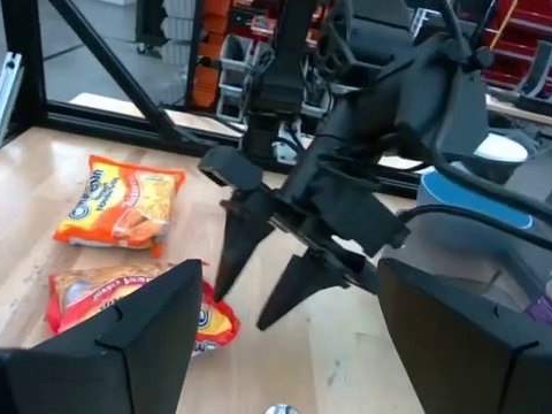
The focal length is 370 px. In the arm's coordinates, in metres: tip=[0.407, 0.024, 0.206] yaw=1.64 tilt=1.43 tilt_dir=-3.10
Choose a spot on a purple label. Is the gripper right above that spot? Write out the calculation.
Purple label: at (545, 311)
Where the gripper would land: below the picture
Error right in the picture ≈ 0.298 m
Error up in the picture ≈ 0.174 m
Picture right, in the arm's axes = (cos(yaw), sin(yaw)) = (cos(1.64), sin(1.64)) = (-0.069, 0.998)
Picture up, in the arm's axes = (-sin(yaw), cos(yaw)) = (-0.998, -0.069)
Move = error right × picture right + error up × picture up = 0.298 × (-0.069, 0.998) + 0.174 × (-0.998, -0.069) = (-0.194, 0.285) m
Target = tip + move = (0.407, 0.024) + (-0.194, 0.285) = (0.213, 0.309) m
Distance to move = √((-0.194)² + 0.285²) = 0.345 m
Lined up (within 0.02 m)? 0.345 ≥ 0.02, so no
